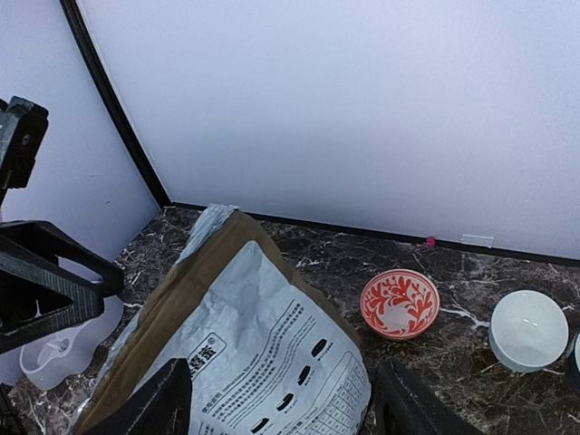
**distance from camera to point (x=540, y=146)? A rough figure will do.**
14 inches

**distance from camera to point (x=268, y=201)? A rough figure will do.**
28 inches

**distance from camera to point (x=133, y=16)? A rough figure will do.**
20 inches

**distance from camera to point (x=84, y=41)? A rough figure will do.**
23 inches

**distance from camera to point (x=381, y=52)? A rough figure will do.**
15 inches

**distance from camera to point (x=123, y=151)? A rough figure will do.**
31 inches

